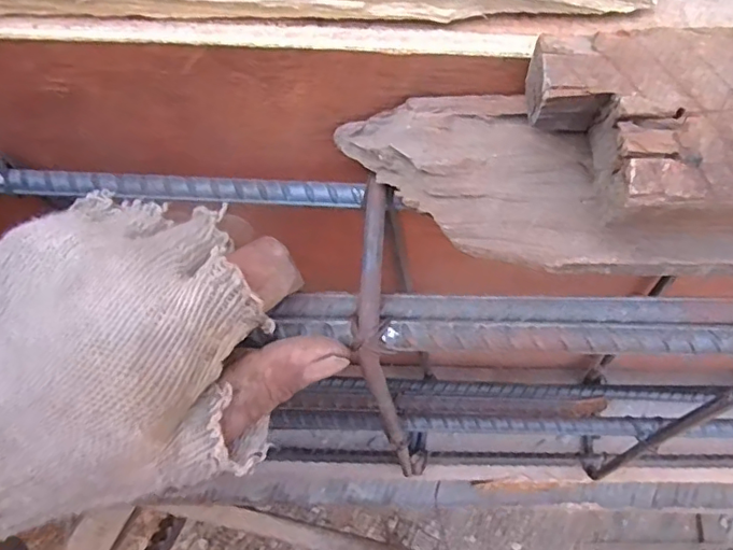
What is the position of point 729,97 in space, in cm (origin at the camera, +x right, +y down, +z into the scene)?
(11.3, -5.5, 17.6)

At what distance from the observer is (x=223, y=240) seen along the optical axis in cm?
22.9

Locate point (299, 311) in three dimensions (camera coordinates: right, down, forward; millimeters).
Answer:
(-26, 14, 244)

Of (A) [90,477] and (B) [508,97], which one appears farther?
(B) [508,97]

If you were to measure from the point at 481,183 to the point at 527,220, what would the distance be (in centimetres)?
2.3

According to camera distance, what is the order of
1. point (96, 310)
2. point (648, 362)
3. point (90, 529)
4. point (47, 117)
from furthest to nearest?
point (90, 529), point (648, 362), point (47, 117), point (96, 310)

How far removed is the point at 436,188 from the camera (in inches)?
9.12

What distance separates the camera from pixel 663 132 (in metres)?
0.177

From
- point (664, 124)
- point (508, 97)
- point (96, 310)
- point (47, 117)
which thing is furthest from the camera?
point (47, 117)

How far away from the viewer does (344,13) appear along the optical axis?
0.213 m

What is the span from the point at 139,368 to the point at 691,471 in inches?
19.96

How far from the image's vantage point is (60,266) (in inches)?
8.25

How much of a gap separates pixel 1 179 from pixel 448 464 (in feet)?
1.286

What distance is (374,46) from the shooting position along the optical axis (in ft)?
0.707

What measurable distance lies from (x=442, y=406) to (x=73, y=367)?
24.1 centimetres

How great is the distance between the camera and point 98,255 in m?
0.209

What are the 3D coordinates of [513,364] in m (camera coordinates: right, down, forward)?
(0.141, 0.084, 0.565)

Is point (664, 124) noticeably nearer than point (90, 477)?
Yes

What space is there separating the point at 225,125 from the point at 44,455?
14.0 centimetres

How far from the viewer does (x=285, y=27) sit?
219mm

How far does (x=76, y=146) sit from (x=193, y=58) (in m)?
0.088

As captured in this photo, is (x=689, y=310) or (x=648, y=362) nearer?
(x=689, y=310)

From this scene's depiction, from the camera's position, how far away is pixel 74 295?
0.204 meters
